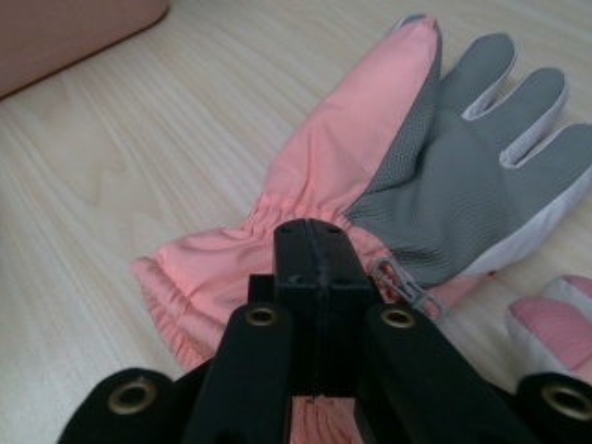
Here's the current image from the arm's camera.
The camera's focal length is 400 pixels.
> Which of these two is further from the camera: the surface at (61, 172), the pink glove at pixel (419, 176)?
surface at (61, 172)
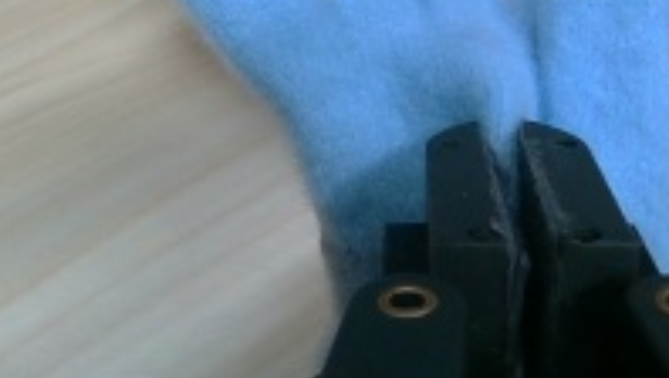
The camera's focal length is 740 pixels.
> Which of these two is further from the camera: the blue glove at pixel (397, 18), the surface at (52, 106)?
surface at (52, 106)
